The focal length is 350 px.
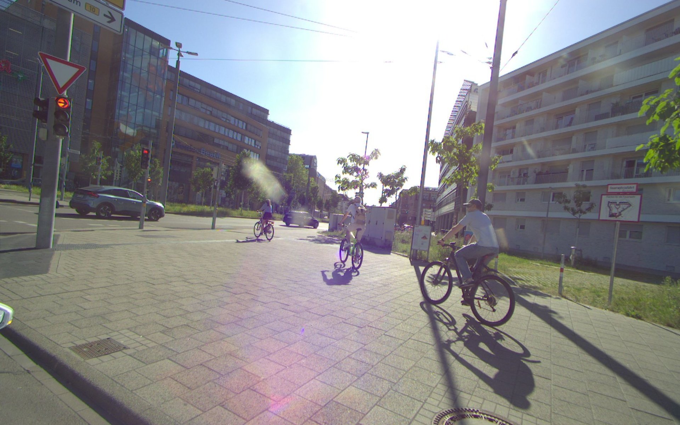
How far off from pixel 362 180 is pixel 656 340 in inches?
788

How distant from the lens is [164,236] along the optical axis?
12663 mm

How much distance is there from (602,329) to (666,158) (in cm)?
523

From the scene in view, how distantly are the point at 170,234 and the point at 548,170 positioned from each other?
124ft

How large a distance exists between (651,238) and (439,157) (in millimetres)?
25838

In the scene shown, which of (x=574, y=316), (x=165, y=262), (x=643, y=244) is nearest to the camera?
(x=574, y=316)

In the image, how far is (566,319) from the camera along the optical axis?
5992mm

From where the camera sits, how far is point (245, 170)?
3542 centimetres

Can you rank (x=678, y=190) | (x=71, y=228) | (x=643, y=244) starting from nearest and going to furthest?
1. (x=71, y=228)
2. (x=678, y=190)
3. (x=643, y=244)

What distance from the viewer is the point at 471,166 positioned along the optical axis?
14456 millimetres

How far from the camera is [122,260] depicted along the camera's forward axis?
720cm

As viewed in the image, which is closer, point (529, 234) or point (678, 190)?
point (678, 190)

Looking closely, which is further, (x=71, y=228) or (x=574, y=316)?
(x=71, y=228)

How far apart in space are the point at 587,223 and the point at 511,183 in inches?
386

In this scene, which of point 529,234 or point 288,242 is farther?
point 529,234

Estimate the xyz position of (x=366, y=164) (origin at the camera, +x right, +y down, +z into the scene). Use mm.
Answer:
(1653, -3789, 23744)

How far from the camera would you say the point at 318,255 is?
11.5m

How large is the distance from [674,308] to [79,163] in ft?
240

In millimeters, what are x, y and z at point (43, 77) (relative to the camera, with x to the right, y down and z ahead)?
(-6200, -2899, 7278)

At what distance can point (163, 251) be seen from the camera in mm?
8755

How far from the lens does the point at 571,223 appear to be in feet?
116

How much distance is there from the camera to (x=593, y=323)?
5942 millimetres

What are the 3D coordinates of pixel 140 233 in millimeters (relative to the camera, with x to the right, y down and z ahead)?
(-7191, 409, 12492)
